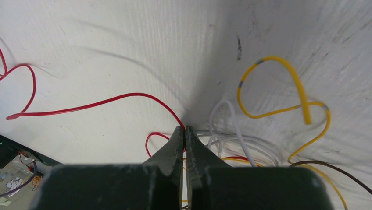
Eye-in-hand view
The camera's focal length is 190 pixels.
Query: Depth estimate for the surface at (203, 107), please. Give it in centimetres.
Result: 12.7 cm
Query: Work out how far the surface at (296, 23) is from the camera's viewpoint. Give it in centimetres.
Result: 7.2 cm
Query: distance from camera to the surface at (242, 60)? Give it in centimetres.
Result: 9.2 cm
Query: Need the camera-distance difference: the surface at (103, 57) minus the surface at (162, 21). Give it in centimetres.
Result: 3.7 cm
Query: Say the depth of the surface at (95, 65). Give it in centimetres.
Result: 14.0 cm
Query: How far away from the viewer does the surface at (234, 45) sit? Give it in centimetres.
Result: 8.9 cm
